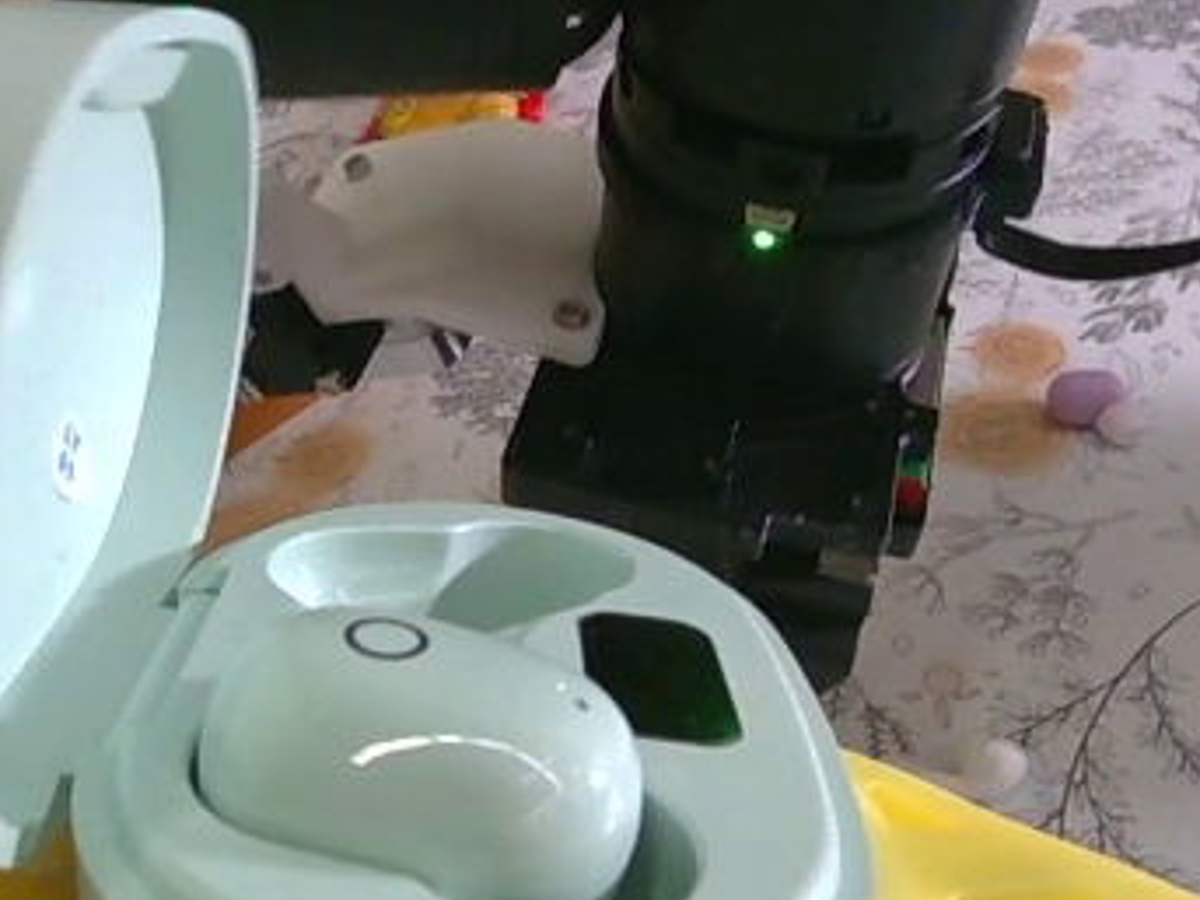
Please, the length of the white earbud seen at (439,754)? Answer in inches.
0.8 inches.
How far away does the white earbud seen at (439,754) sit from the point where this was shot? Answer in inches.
2.4 inches.
